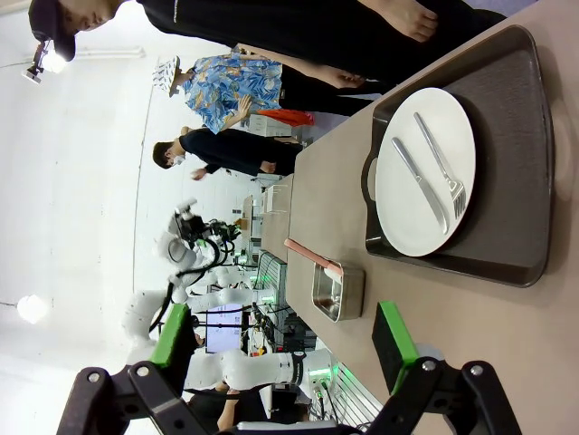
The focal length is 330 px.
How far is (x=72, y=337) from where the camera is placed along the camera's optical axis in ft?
11.887

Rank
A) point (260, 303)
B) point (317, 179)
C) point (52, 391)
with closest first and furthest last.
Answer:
point (317, 179) → point (260, 303) → point (52, 391)

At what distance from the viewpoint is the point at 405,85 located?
0.510 meters

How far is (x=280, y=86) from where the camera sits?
1.916 m

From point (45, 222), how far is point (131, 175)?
1.399m

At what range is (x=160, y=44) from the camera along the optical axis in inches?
149.56

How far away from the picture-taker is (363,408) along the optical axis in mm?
871

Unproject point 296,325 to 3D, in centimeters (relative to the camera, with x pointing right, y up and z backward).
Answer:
(4.1, -80.8, -251.6)

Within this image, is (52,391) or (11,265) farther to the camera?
(11,265)

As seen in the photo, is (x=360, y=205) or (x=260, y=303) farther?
(x=260, y=303)

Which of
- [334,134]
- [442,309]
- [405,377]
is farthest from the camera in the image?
[334,134]

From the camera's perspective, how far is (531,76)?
0.276 metres

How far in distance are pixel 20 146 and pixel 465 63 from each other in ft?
16.504

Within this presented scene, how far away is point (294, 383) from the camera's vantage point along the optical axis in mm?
1095

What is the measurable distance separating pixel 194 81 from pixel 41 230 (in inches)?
130.11

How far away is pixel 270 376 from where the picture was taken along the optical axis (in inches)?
41.54

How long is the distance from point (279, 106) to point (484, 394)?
209.4 centimetres

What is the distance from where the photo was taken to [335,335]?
2.560 feet

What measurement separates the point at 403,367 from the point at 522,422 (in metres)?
0.313

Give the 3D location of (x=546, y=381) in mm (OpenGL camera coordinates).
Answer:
(261, -161, -233)

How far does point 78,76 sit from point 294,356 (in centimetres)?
458.2

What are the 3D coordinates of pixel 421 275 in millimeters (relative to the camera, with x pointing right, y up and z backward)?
(203, -82, -482)
